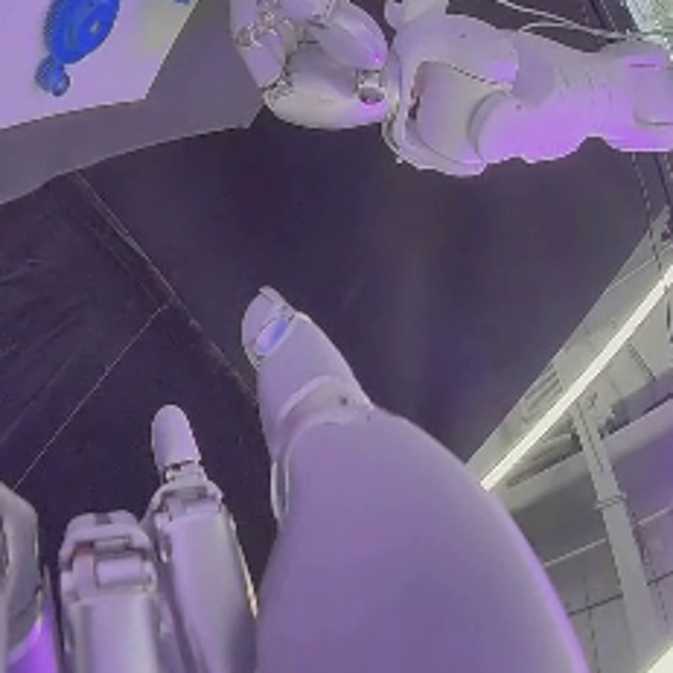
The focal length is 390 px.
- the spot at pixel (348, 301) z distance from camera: 4ft
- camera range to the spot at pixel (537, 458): 9ft
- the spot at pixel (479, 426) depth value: 5ft
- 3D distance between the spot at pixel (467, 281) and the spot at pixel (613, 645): 8ft
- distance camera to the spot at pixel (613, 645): 7ft
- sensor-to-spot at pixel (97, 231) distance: 3ft
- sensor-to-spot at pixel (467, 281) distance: 4ft
